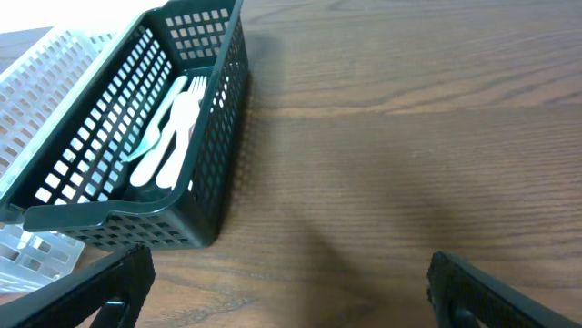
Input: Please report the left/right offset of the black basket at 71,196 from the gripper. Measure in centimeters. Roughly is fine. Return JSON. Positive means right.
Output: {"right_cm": -17}
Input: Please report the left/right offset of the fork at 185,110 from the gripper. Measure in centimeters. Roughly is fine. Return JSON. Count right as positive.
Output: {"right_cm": -12}
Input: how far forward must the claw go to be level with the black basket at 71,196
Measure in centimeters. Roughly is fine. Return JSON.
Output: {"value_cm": 13}
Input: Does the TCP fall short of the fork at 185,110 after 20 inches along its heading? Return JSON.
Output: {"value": false}
